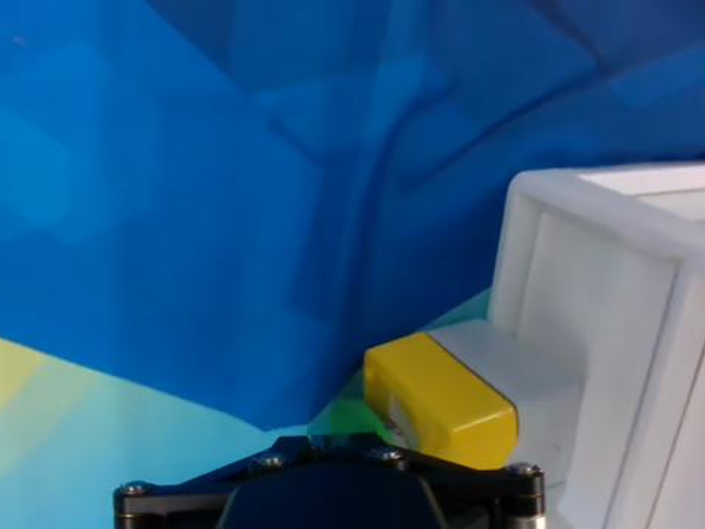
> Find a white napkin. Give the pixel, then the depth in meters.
no white napkin in view
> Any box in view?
yes
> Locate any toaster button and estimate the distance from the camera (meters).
no toaster button in this image
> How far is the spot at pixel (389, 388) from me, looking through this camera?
roughly 0.294 m
